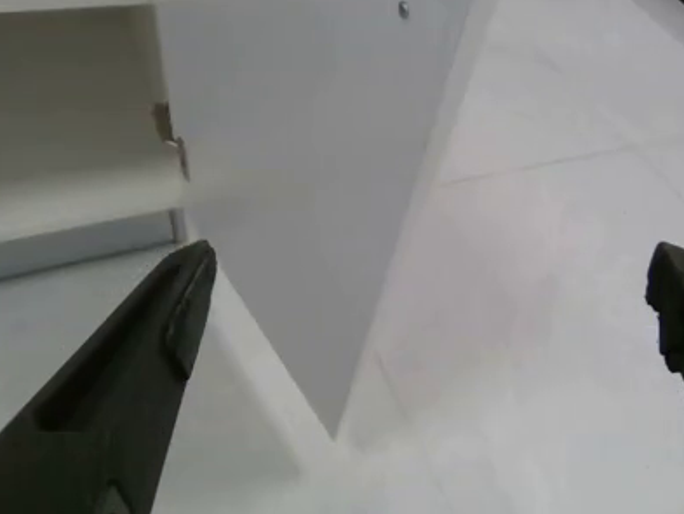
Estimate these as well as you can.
how far away is the surface at [449, 389] from the camera in this shot
76.9 centimeters.

Let me know the depth of the surface at [460, 190].
100.9 centimeters.

Which of these two is further from the camera: the surface at [496, 223], the surface at [637, 16]?
The surface at [637, 16].

What's the depth of the surface at [507, 476] in this frame?
70.2 centimeters.

Tell me the distance between the camera and the surface at [423, 87].
27.3 centimeters.

